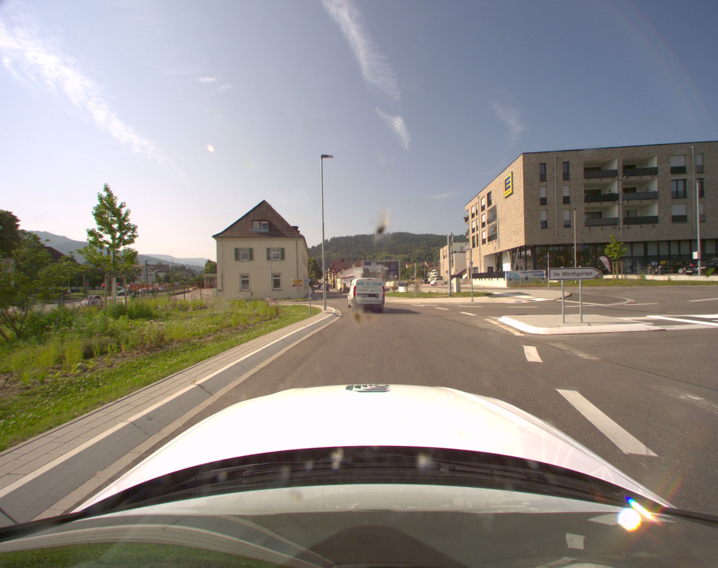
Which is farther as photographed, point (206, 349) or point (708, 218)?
point (708, 218)

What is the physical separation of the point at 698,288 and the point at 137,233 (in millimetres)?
34118

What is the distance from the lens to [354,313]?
13.6m

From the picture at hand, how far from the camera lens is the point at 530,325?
28.8ft

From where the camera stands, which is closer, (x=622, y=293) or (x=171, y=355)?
(x=171, y=355)

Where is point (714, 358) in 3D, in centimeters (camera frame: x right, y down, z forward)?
(688, 147, 527)

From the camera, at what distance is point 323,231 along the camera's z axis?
45.8 feet

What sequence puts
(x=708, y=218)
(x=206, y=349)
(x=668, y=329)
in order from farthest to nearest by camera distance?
1. (x=708, y=218)
2. (x=668, y=329)
3. (x=206, y=349)

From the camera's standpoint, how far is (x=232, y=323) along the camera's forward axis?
893 cm

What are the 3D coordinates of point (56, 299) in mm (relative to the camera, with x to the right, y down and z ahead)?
(-9175, 492, 8017)

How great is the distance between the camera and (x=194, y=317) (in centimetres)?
1244

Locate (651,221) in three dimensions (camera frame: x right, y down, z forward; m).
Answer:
(36.77, -7.69, 34.42)

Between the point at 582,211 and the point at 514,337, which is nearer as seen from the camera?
the point at 514,337

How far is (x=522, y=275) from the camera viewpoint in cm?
3383

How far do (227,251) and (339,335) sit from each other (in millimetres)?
33967

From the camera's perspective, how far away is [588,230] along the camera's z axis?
115 feet

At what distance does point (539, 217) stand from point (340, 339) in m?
38.1

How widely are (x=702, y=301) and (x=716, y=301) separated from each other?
0.49 meters

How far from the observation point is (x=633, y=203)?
114 feet

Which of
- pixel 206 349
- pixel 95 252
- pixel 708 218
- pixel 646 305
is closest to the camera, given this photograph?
pixel 206 349

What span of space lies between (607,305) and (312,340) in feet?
54.3

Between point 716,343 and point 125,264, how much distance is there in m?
20.9

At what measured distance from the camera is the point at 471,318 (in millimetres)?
11759
